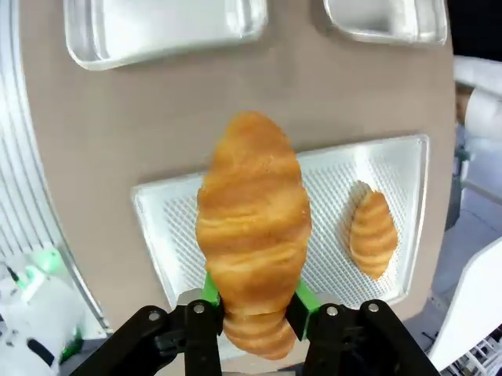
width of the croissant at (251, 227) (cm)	4.7
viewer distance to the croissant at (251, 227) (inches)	4.3
